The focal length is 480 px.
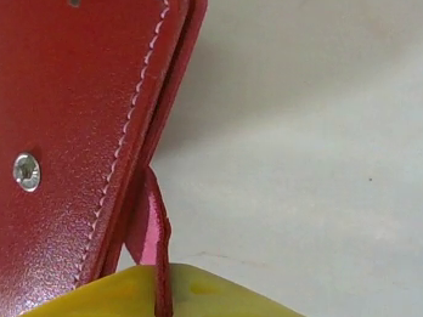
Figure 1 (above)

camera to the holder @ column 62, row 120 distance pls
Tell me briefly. 4.0 inches, roughly.
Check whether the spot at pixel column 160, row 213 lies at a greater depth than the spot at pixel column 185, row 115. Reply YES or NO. NO
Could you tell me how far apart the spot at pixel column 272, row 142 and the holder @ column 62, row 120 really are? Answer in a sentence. I'd say 2.4 inches.
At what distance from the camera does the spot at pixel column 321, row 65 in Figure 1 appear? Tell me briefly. About 5.0 inches from the camera.
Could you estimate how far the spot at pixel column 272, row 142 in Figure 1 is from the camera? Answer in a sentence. The camera is 5.4 inches from the spot at pixel column 272, row 142 in Figure 1.
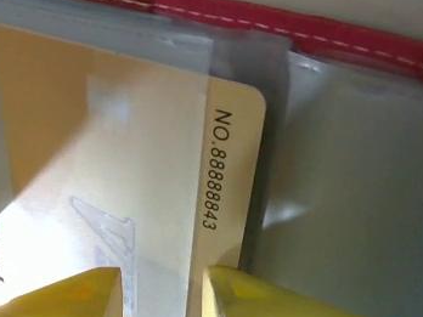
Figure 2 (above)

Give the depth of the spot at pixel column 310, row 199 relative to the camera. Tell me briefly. 3.2 inches.
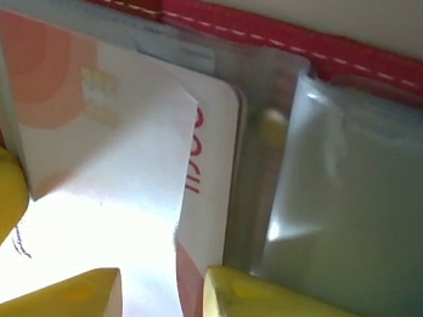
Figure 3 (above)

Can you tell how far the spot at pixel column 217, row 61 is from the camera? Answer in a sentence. It's roughly 2.8 inches from the lens.
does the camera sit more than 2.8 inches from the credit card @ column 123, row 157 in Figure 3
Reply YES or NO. YES
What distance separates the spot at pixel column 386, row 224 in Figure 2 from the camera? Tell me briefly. 3.1 inches or so.
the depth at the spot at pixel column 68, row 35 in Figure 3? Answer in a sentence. Its depth is about 3.3 inches.
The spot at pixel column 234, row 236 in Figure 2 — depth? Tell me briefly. 3.5 inches from the camera.
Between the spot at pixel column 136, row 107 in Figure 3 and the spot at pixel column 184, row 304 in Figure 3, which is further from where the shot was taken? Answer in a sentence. The spot at pixel column 184, row 304 in Figure 3 is further away.
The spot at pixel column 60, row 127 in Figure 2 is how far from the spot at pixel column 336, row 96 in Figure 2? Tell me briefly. roughly 2.1 inches
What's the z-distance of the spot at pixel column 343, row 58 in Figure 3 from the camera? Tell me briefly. Maybe 2.5 inches.
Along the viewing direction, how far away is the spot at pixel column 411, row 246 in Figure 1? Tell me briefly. Close to 5.6 inches.
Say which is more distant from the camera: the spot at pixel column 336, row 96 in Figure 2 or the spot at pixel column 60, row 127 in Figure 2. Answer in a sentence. The spot at pixel column 60, row 127 in Figure 2 sits farther back.
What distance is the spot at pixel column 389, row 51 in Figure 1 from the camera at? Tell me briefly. Looks like 4.9 inches.
